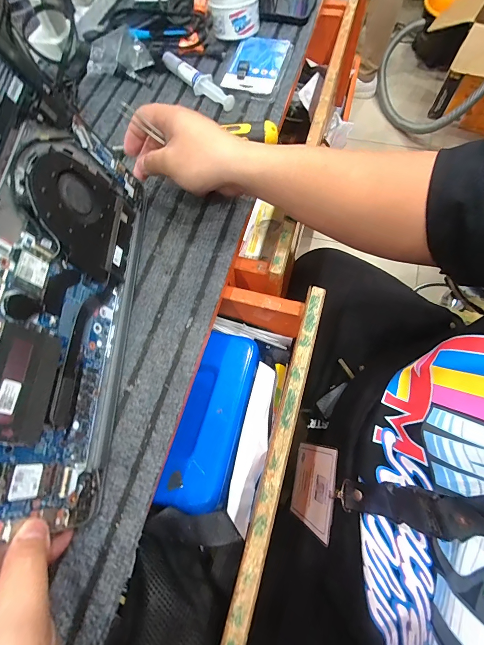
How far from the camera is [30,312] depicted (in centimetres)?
22.9

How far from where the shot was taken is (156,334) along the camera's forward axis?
326mm

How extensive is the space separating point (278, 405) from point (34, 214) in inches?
11.80

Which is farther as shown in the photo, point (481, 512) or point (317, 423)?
point (317, 423)

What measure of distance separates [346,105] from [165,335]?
120.9 cm

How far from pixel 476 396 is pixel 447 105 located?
180.8cm

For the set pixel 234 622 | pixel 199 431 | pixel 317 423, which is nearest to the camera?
pixel 234 622

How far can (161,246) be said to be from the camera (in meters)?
0.37

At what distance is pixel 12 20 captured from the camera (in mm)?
424

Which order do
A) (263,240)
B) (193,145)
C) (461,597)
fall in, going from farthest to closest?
(263,240), (193,145), (461,597)

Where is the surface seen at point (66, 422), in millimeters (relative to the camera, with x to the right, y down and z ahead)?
(-141, 80, 247)

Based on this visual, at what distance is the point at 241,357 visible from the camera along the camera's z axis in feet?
1.23

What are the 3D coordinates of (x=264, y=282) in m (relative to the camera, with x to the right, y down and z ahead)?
(0.028, -0.049, 0.383)

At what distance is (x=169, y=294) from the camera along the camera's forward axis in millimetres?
344

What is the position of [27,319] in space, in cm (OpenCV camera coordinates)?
(-15.8, -0.2, 22.6)

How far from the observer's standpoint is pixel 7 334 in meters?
0.21

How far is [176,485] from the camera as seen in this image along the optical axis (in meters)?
0.31

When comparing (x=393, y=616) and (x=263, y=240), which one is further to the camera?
(x=263, y=240)

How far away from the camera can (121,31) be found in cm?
48.2

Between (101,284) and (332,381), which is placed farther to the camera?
(332,381)

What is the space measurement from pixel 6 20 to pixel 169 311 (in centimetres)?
47.4

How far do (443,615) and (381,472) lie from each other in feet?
0.33

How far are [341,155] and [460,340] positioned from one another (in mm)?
201
